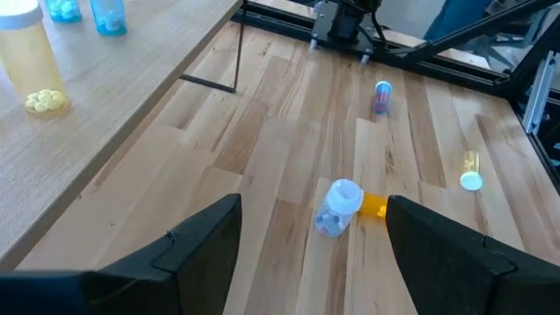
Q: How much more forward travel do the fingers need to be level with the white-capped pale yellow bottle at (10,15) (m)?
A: approximately 0.065 m
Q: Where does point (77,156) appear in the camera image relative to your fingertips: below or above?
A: above
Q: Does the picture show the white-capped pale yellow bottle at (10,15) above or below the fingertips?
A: above
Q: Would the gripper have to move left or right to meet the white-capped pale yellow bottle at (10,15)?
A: left
